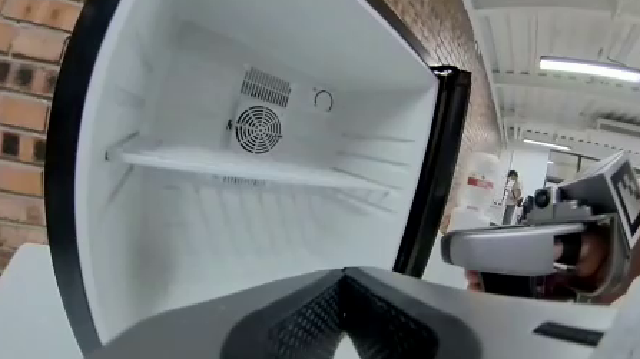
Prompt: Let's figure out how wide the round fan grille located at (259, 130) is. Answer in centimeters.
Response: It's about 8.3 cm across.

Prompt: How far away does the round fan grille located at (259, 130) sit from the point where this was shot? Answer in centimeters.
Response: Roughly 37.1 cm.

